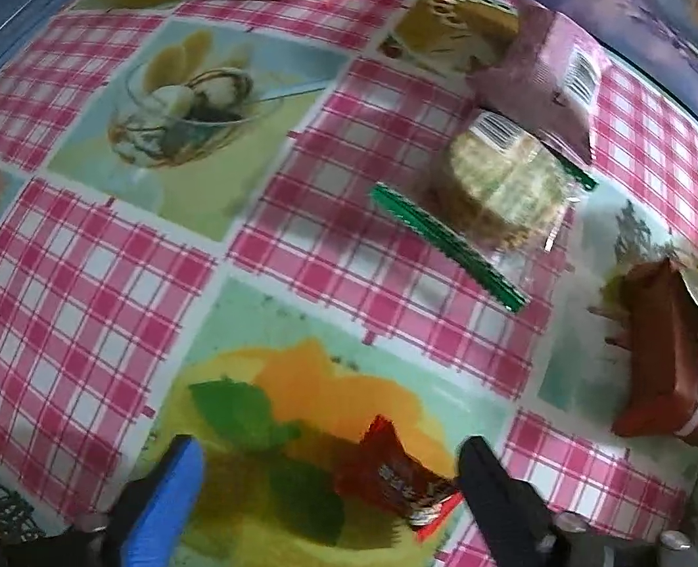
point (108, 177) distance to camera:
15.4cm.
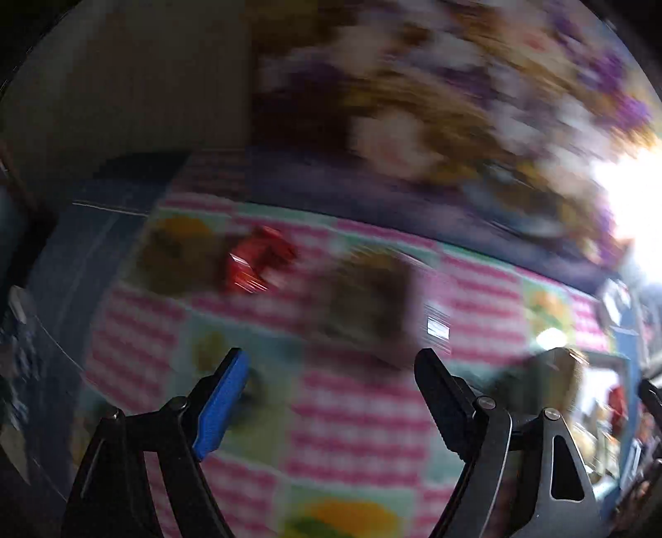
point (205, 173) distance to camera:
31.3cm.
